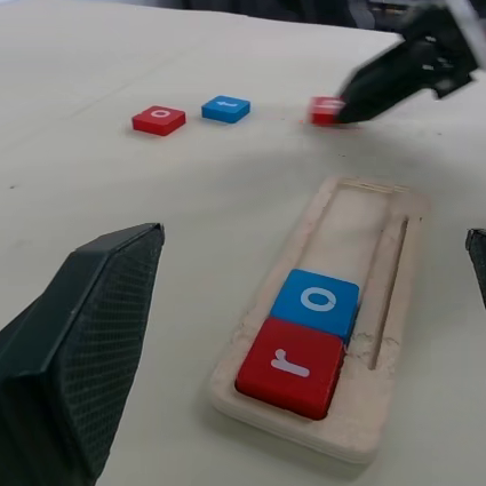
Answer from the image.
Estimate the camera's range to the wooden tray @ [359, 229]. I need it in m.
0.251 metres
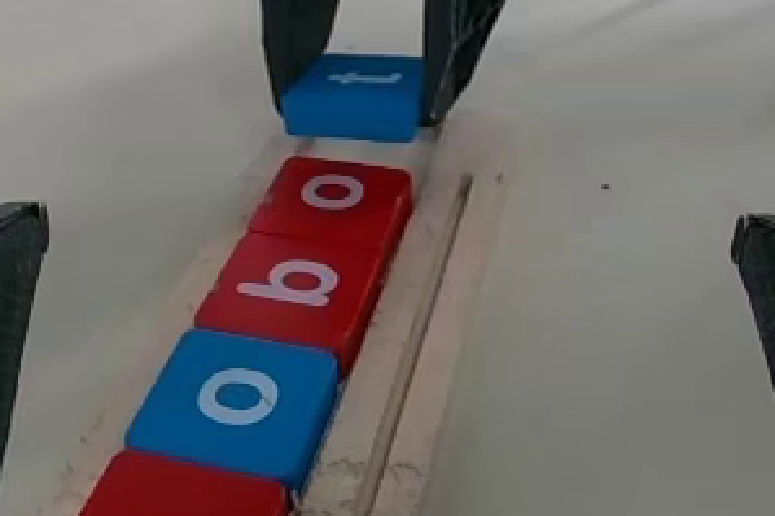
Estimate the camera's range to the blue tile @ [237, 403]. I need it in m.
0.183 metres
